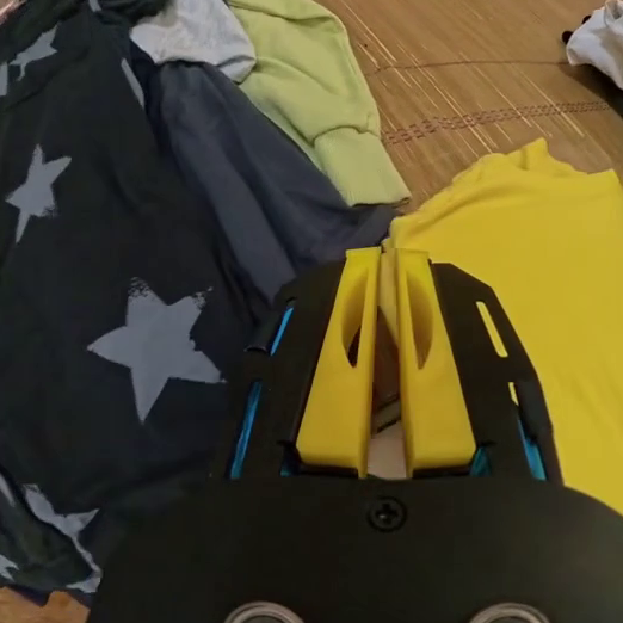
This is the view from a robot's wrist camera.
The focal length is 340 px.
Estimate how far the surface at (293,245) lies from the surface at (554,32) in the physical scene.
Roughly 59.4 centimeters in a straight line.

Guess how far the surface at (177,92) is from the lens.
Close to 25.8 centimeters.

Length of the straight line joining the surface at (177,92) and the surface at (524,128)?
Roughly 34.8 centimeters in a straight line.

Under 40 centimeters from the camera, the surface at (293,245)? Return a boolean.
true

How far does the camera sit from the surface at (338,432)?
Close to 7.1 centimeters.

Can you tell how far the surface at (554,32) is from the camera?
It's roughly 33.0 centimeters from the lens.

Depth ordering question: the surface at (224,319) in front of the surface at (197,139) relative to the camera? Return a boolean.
true

